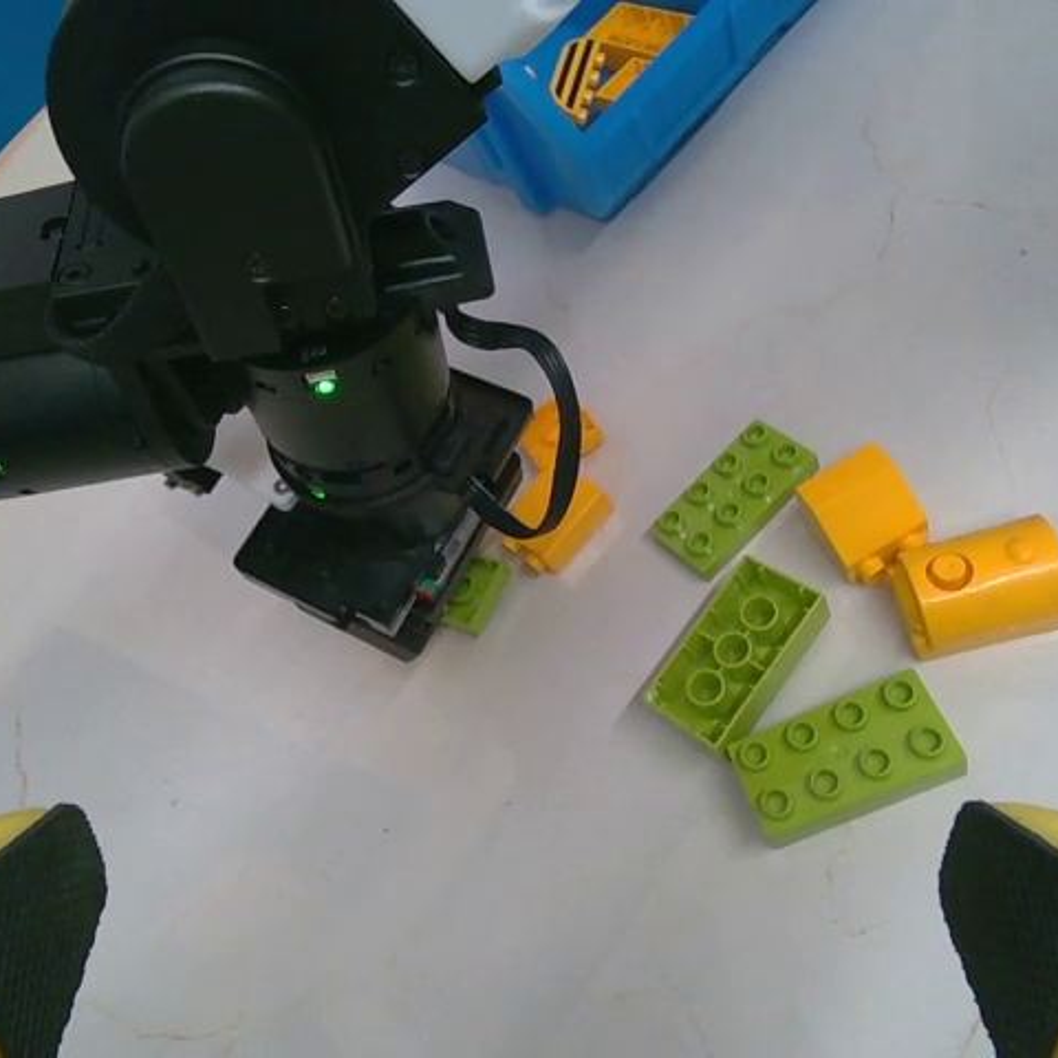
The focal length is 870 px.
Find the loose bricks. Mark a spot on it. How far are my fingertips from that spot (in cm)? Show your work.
Where the fingertips would meet: pixel (518, 850), depth ~ 9.4 cm
Loose bricks: pixel (741, 646), depth ~ 30.0 cm
Ahead = object depth - fingertip depth = 30.0 - 9.4 = 20.6 cm
Right of the fingertips ~ 8.1 cm
Down from the fingertips ~ 0.6 cm
Distance = sqrt(ahead**2 + right**2 + down**2) = sqrt(20.6**2 + 8.1**2 + 0.6**2) = 22.1 cm
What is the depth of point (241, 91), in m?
0.137
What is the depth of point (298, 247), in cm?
16.1
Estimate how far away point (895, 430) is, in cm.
33.0
